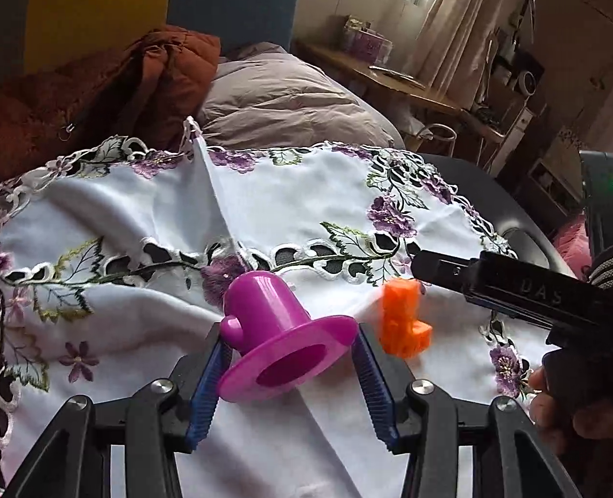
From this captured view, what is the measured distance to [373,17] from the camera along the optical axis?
1.05 m

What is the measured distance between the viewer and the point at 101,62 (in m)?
0.39

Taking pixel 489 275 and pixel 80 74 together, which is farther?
pixel 80 74

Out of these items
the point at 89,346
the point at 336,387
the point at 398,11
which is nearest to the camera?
the point at 89,346

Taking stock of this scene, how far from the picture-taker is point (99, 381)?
0.13 meters

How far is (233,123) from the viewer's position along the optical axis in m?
0.43

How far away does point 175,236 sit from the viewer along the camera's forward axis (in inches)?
8.70

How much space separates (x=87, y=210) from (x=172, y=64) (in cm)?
34.2

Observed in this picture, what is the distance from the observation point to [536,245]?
45.5cm

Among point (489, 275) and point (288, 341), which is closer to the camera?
point (288, 341)

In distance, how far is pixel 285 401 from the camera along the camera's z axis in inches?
6.55

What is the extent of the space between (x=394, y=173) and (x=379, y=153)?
52mm

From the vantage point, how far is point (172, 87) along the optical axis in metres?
0.40

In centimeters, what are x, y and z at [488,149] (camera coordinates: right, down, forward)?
(126.3, -67.7, 168.8)

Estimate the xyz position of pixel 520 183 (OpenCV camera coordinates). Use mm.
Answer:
(1794, -544, 1966)

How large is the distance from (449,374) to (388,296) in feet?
0.31

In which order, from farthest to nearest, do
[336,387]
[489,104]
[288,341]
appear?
[489,104] → [336,387] → [288,341]

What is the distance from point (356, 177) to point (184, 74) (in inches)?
13.57

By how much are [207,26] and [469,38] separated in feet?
4.38

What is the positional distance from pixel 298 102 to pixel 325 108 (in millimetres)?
50

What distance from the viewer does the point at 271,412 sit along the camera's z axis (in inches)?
6.27

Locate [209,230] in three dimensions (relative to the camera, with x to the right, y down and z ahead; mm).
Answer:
(-79, -15, 232)

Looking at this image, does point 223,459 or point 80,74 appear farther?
point 80,74
